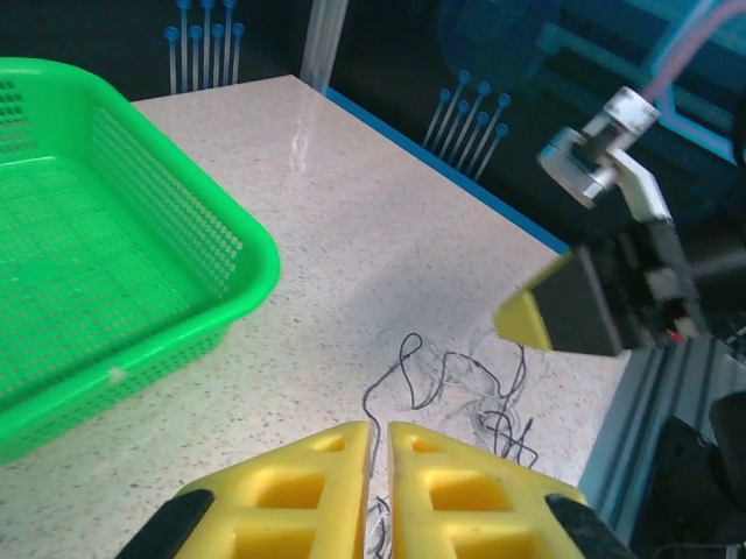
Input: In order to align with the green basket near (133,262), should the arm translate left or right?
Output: left
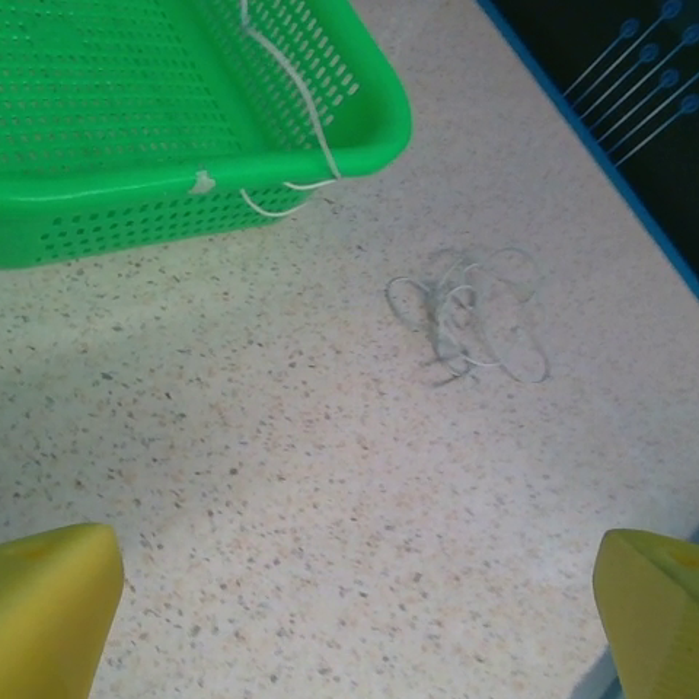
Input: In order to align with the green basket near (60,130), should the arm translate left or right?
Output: left
